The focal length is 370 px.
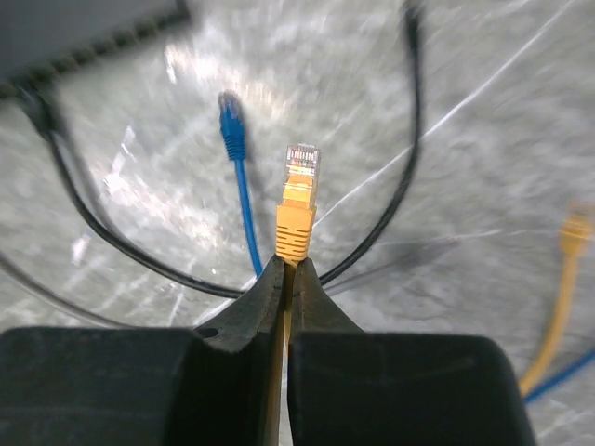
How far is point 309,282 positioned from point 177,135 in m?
0.180

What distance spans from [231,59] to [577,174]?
0.244 m

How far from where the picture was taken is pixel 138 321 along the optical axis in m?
0.267

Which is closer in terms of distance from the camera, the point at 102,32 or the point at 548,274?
the point at 102,32

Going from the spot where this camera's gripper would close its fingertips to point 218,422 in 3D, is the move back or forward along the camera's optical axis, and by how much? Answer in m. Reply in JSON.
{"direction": "back", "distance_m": 0.104}

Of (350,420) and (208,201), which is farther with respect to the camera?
(208,201)

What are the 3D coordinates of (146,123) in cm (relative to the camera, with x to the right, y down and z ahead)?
(-10.8, -6.7, 24.8)

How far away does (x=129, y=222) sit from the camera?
0.844 feet

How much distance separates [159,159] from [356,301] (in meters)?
0.169

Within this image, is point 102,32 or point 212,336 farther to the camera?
point 102,32

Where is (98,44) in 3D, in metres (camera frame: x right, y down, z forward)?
(-0.126, -0.108, 0.220)

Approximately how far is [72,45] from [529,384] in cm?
38.1

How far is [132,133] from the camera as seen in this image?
24.9 centimetres

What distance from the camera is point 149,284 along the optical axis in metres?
0.263

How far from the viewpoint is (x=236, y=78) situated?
0.242 meters

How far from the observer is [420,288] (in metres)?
0.257

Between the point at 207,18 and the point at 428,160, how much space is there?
0.568ft

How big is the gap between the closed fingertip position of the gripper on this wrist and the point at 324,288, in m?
0.115

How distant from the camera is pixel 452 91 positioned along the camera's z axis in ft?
0.783

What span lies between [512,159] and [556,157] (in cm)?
2.9

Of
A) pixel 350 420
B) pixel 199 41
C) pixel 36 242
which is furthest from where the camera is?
pixel 36 242

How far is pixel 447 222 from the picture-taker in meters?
0.250

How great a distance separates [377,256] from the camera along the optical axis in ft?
0.835

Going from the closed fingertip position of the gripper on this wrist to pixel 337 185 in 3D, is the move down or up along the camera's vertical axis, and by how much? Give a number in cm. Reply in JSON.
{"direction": "up", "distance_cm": 4.3}

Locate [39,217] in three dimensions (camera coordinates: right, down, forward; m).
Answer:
(-0.190, -0.002, 0.259)

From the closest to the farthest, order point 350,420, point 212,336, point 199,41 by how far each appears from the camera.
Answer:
point 350,420 → point 212,336 → point 199,41

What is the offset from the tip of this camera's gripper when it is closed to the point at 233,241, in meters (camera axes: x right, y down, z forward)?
(-0.044, -0.004, 0.107)
